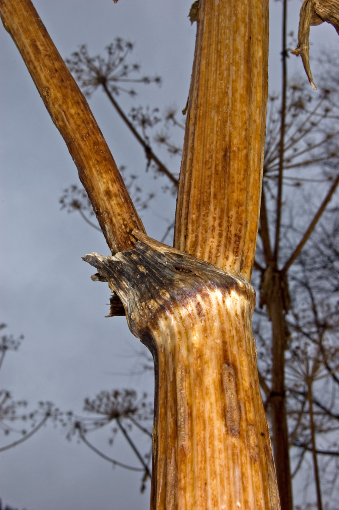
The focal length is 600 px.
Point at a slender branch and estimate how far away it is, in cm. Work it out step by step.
Pixel: (140, 138)
Endpoints: (102, 84), (175, 185)
Apparent size = √((175 - 102)² + (185 - 84)²) = 125 px
Real size ≈ 25.0 cm
Depth = focal length × real size / apparent size = 600 × 25.0 / 125 = 120.0 cm
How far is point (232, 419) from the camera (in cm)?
31.9
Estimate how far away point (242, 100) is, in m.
0.406
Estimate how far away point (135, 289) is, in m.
0.370
